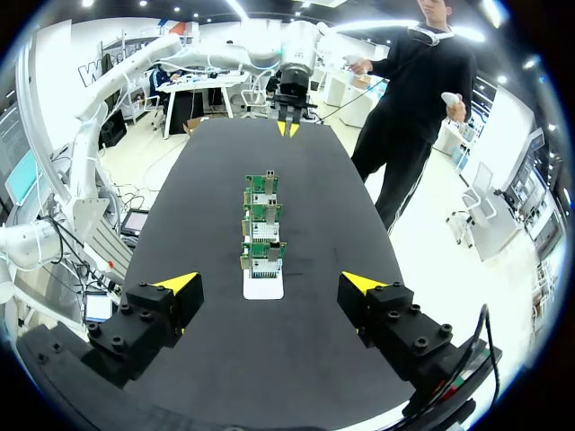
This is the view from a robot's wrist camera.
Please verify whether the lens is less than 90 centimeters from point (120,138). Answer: No.
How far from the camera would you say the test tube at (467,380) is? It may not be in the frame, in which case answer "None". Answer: None
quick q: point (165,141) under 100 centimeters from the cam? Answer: No.
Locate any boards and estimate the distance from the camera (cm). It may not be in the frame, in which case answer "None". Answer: (260,230), 35.6 centimeters
